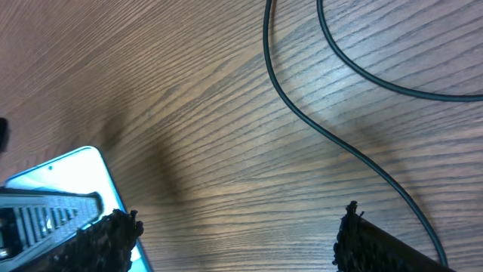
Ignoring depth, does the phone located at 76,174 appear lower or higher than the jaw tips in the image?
higher

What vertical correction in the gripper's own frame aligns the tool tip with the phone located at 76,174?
down: 1.6 inches

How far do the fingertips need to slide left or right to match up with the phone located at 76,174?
left: 5.2 inches

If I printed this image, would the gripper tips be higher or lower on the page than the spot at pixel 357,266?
higher

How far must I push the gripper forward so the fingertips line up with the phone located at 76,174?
3.7 inches

